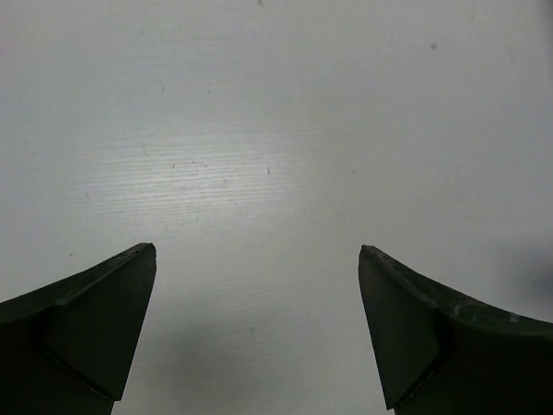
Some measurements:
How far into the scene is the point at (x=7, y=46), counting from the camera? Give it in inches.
12 in

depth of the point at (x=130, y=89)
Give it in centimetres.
32 cm

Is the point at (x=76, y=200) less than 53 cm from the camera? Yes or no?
Yes

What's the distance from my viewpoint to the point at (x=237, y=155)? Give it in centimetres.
34 cm

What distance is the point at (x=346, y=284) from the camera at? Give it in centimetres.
36 cm

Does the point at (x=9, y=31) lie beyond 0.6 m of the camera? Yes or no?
No

